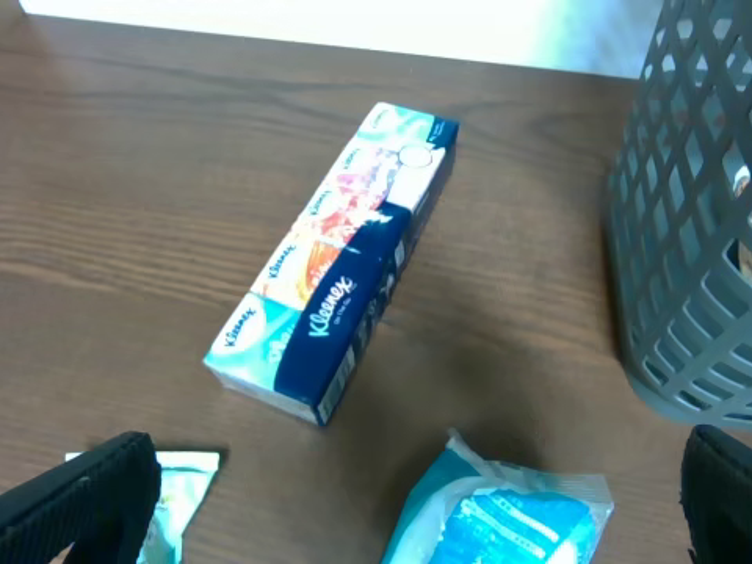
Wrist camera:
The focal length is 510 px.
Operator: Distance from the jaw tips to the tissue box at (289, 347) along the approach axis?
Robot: 18 centimetres along the approach axis.
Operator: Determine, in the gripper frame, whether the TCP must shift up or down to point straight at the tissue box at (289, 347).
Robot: You'd move down.
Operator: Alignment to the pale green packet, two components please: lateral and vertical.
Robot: Roughly 4 centimetres left and 0 centimetres down.
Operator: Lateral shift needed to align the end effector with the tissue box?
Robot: 6 centimetres left, more or less.
